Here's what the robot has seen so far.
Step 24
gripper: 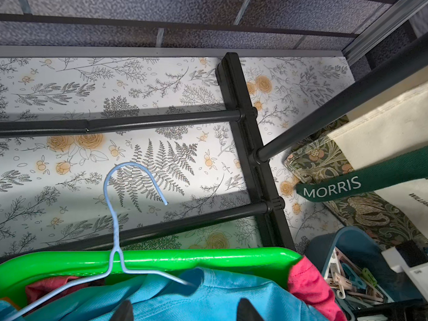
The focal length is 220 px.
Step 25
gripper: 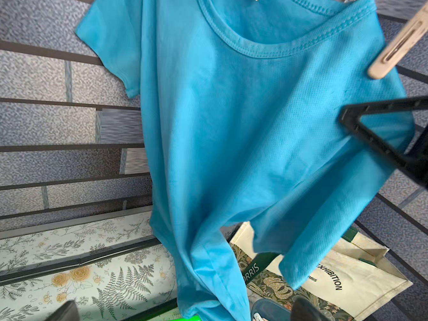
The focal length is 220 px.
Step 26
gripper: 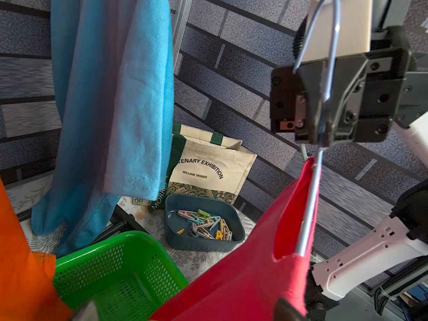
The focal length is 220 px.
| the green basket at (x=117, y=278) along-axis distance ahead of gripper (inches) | 11.1 |
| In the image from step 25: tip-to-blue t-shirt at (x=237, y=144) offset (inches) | right 3.0, up 0.0, forward 9.0 |
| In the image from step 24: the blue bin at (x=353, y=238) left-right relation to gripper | right |
